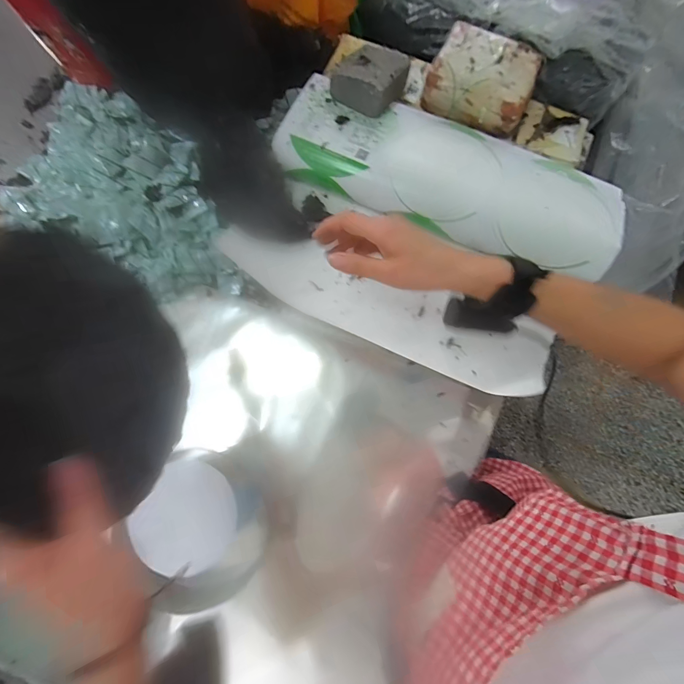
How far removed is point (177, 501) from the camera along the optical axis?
381 millimetres

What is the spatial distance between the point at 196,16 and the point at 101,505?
50.4cm

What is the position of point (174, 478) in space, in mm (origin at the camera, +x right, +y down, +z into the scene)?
(-191, 156, 387)

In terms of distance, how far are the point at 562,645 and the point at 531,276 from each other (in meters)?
0.243

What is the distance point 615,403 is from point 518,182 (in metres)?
0.998

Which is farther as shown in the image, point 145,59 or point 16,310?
point 145,59

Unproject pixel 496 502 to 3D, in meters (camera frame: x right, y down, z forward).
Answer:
(0.173, 0.180, 0.381)

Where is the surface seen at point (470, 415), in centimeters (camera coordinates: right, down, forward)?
(18.1, 10.3, 47.8)

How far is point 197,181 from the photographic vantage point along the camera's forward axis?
0.463 metres

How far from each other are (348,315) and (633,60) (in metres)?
0.538

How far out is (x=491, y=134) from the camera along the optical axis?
1.676ft

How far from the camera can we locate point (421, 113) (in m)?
0.508

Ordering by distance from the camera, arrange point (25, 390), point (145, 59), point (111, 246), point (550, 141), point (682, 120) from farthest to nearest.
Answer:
point (682, 120) → point (550, 141) → point (111, 246) → point (145, 59) → point (25, 390)

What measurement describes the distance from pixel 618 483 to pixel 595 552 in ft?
3.816

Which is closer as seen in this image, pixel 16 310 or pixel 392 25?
pixel 16 310

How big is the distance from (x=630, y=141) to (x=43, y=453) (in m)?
1.008

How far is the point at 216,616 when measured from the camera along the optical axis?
25.8 centimetres

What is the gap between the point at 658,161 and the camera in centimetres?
63.8

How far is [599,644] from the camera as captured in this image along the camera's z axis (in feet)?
0.570

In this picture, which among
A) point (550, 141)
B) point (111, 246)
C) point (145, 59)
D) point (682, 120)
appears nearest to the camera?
point (145, 59)

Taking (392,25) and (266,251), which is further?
(392,25)

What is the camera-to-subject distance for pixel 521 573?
0.224 m

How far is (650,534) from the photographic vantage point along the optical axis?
0.184 m
